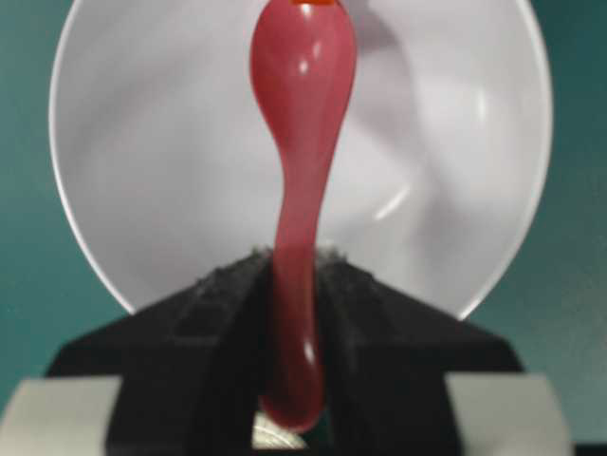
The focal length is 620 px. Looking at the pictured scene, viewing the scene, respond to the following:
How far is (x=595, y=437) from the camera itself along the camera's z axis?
0.778ft

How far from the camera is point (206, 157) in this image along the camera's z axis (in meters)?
0.238

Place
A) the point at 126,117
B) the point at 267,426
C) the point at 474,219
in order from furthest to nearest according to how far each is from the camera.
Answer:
the point at 267,426 → the point at 126,117 → the point at 474,219

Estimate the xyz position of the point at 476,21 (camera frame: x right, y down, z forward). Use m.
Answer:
(0.052, -0.062, 0.178)

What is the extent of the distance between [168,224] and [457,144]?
106 millimetres

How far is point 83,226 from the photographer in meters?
0.200

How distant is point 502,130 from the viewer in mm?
183

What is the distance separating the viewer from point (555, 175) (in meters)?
0.225

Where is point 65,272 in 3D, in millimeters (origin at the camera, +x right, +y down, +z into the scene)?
(-106, 15, 285)

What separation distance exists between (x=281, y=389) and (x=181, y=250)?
9.1 cm

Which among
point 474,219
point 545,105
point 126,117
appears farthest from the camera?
point 126,117

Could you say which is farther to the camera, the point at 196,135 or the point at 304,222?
the point at 196,135

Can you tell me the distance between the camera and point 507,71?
0.571 ft

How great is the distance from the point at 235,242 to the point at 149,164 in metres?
0.043

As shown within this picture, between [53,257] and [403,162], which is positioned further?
[53,257]

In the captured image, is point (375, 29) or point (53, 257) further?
point (53, 257)

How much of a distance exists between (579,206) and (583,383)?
0.068m

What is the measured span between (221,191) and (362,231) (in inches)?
2.23

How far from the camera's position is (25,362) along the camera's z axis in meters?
0.303

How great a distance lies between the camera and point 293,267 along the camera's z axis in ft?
0.513

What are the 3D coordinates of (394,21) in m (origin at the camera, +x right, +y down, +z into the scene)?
(0.033, -0.072, 0.205)

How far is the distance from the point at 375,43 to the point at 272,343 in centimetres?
11.7

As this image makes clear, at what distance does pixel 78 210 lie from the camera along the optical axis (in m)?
0.200
